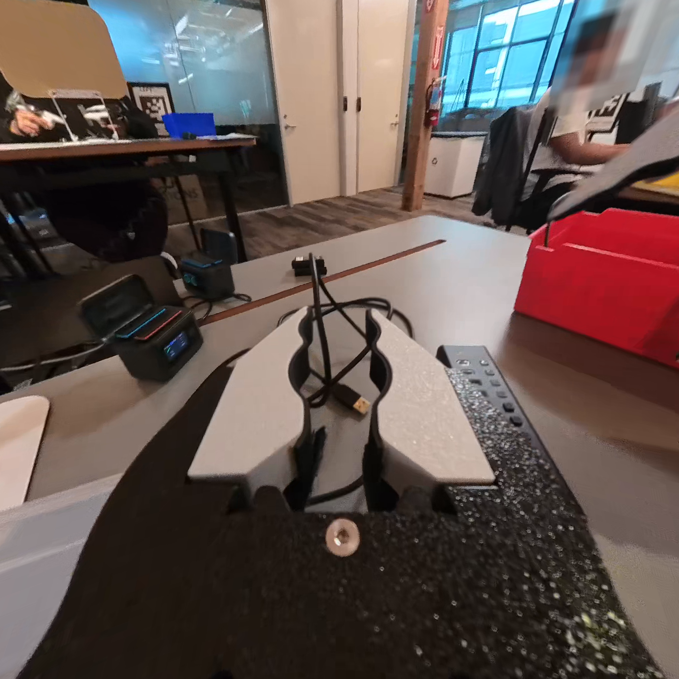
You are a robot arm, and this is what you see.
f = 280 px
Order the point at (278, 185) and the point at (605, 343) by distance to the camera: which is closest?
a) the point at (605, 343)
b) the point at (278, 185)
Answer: a) the point at (605, 343)
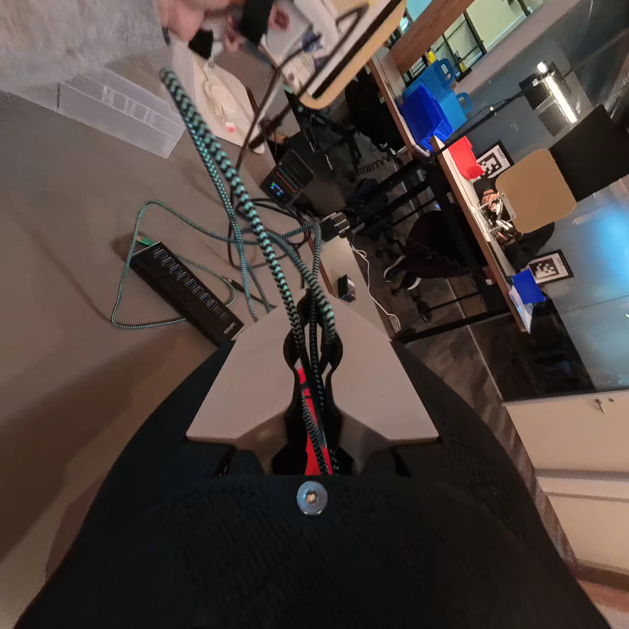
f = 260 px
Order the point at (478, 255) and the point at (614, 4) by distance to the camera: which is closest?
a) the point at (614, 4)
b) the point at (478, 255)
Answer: b) the point at (478, 255)
